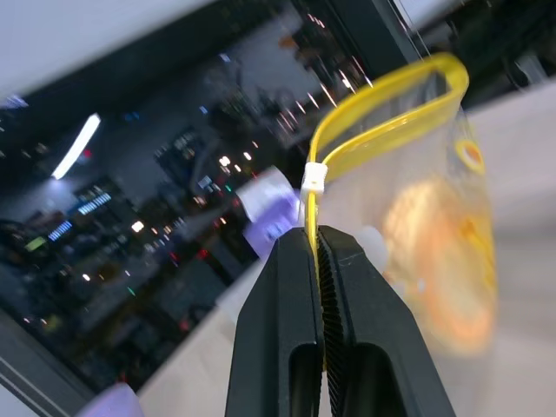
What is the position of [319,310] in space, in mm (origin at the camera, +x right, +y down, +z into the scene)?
(7, 19, 66)

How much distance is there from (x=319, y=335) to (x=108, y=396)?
42.7cm

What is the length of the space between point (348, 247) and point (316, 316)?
0.85 inches

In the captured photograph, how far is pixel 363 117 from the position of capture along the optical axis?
0.456 ft

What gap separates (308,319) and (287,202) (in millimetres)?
526

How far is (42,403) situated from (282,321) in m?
0.712

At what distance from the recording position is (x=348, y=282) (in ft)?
0.232

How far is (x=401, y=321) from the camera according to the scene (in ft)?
0.213

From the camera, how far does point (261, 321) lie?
66 mm

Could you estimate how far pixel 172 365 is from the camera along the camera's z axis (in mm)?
514

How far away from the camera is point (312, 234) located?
0.090m

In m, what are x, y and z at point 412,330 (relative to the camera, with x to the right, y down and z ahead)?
(0.024, 0.022, 0.064)

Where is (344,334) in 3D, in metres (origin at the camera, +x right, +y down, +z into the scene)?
(0.011, 0.022, 0.063)

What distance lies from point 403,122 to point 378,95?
0.70 inches

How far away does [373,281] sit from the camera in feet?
0.236

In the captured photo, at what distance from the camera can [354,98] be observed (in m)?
0.139

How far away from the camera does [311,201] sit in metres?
0.099
